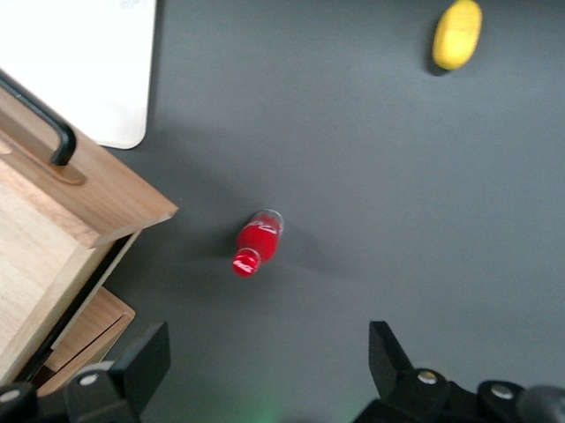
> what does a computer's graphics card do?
it handles the work of drawing images and video for the screen.
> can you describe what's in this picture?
a small red bottle and a yellow oblong object lie on a grey surface, with a wooden box with a handle and a white panel on the left and black gripper parts along the bottom.
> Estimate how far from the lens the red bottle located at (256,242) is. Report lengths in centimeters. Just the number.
41.9
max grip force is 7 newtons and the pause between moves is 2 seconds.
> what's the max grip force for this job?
the max grip force is 7 newtons.
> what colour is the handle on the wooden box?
black
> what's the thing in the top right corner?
it's a yellow, rounded, elongated object that looks like a toy fruit or vegetable.
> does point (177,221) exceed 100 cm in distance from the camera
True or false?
false
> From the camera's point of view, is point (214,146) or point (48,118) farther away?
point (214,146)
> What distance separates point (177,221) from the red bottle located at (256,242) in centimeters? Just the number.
20.7
